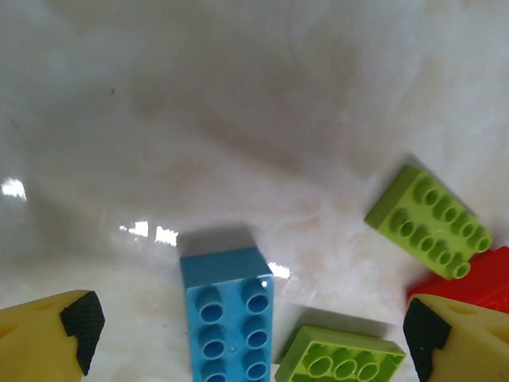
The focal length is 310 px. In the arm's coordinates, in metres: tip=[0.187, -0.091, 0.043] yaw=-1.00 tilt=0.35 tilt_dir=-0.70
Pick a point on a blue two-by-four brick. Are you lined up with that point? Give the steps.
Blue two-by-four brick: at (229, 319)
Where the gripper would land: (236, 276)
Gap right in the image ≈ -0.003 m
Gap up in the image ≈ -0.017 m
Image right, in the arm's axes = (cos(yaw), sin(yaw)) = (cos(-1.00), sin(-1.00)) = (0.540, -0.841)
Image up, in the arm's axes = (-sin(yaw), cos(yaw)) = (0.841, 0.540)
Move = gap right · image right + gap up · image up = -0.003 · (0.540, -0.841) + (-0.017) · (0.841, 0.540) = (-0.016, -0.007) m
New position = tip + move = (0.187, -0.091) + (-0.016, -0.007) = (0.171, -0.098) m
Length of the move = √((-0.016)² + (-0.007)²) = 0.017 m
Lined up (within 0.02 m)? 0.017 < 0.02, so yes
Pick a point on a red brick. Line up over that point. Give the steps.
Red brick: at (477, 278)
Where the gripper would land: (236, 276)
Gap right in the image ≈ 0.126 m
Gap up in the image ≈ -0.029 m
Image right, in the arm's axes = (cos(yaw), sin(yaw)) = (cos(-1.00), sin(-1.00)) = (0.540, -0.841)
Image up, in the arm's axes = (-sin(yaw), cos(yaw)) = (0.841, 0.540)
Move = gap right · image right + gap up · image up = 0.126 · (0.540, -0.841) + (-0.029) · (0.841, 0.540) = (0.044, -0.122) m
New position = tip + move = (0.187, -0.091) + (0.044, -0.122) = (0.231, -0.213) m
Length of the move = √(0.044² + (-0.122)²) = 0.130 m
Lined up to begin with (within 0.02 m)? 0.130 ≥ 0.02, so no
